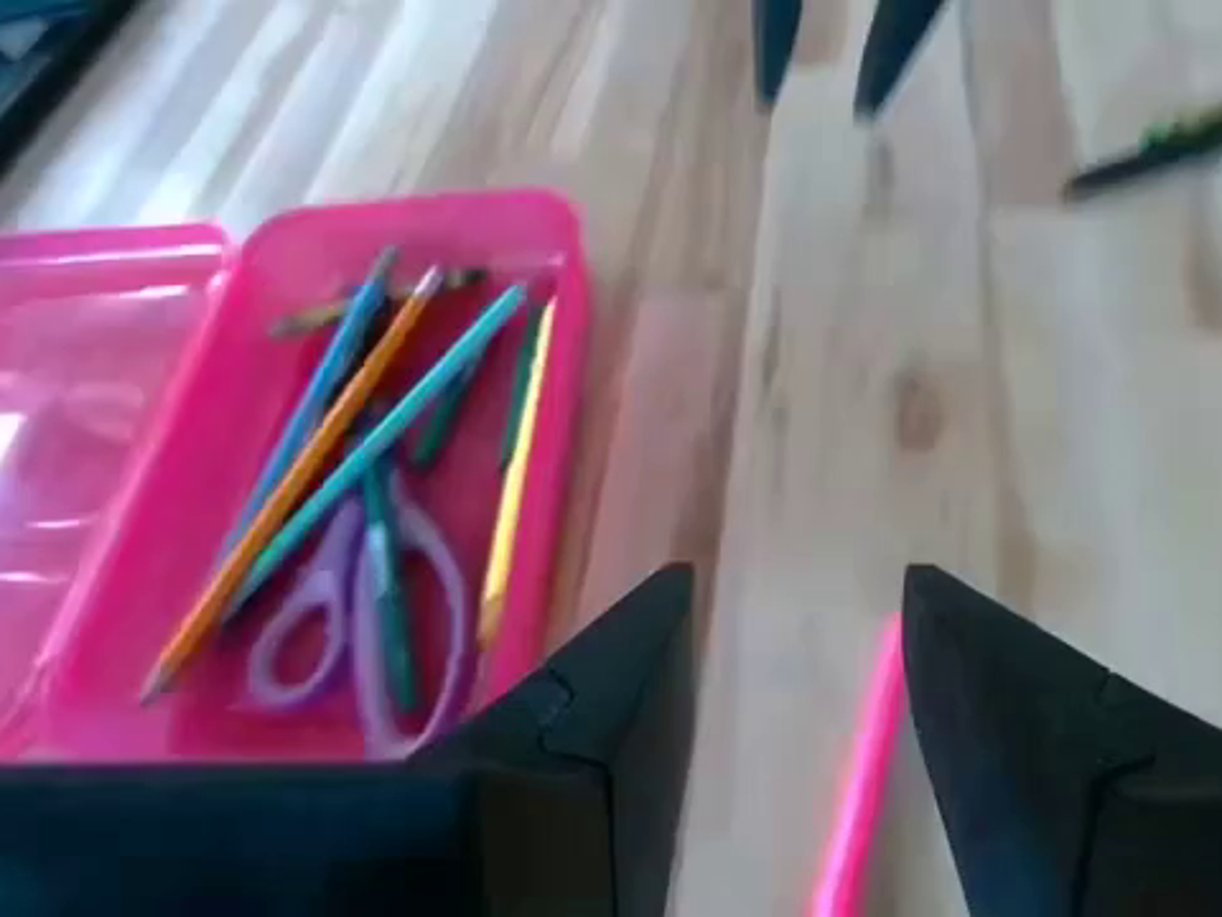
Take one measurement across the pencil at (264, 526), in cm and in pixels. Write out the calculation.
Real size ≈ 18.9 cm
Endpoints: (147, 701), (437, 270)
Size in the image = √((437 - 147)² + (701 - 270)²) = 519 px
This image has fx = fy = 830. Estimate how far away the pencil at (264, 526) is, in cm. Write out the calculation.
Distance from the camera = focal length · real size / size in the image = 830 · 18.9 / 519 = 30.2 cm
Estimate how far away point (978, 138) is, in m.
0.368
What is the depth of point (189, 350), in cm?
32.7
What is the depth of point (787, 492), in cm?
28.9
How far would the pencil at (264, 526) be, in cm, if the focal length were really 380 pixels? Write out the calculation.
Distance from the camera = focal length · real size / size in the image = 380 · 18.9 / 519 = 13.8 cm
